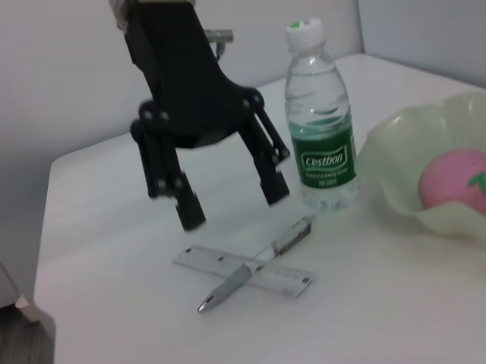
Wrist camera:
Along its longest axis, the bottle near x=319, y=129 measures 17.8 centimeters.
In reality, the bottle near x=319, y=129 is 5.8 centimeters wide.
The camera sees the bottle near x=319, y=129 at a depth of 41.3 centimeters.
